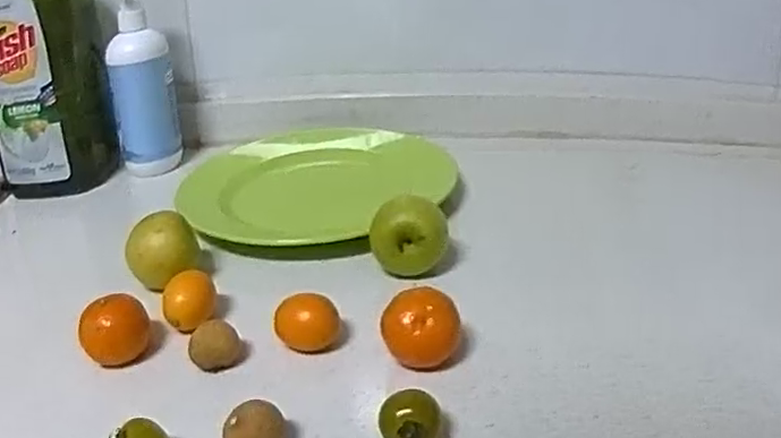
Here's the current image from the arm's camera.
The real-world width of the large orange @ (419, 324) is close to 4.0 centimetres.
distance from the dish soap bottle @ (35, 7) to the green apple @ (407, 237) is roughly 38.8 centimetres
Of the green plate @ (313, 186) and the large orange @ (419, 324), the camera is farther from the green plate.
